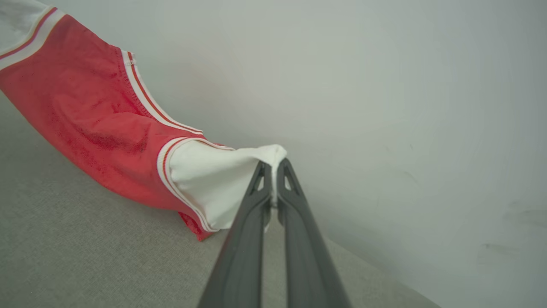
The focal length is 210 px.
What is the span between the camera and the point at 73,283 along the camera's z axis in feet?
0.660

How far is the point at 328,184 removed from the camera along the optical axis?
450 millimetres

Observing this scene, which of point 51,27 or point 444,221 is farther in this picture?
point 444,221

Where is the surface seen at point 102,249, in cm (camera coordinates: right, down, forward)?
(-19.4, 11.1, 23.2)

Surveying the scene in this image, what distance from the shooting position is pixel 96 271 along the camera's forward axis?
21.4cm

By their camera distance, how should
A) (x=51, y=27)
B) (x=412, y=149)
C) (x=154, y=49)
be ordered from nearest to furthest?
(x=51, y=27), (x=412, y=149), (x=154, y=49)

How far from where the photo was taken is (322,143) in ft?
1.322

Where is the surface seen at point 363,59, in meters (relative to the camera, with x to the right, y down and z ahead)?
(0.133, -0.136, 0.301)

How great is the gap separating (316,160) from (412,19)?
0.268m

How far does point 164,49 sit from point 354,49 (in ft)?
1.286

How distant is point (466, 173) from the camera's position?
317 mm

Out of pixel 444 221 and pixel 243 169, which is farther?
pixel 444 221

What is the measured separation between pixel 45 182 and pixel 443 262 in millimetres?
714

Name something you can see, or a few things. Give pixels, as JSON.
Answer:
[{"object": "garment", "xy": [98, 111]}]

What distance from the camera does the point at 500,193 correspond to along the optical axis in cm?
30.9

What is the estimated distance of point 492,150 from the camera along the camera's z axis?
28.6 centimetres

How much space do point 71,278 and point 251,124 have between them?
35.5 centimetres

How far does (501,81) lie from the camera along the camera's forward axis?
0.804ft
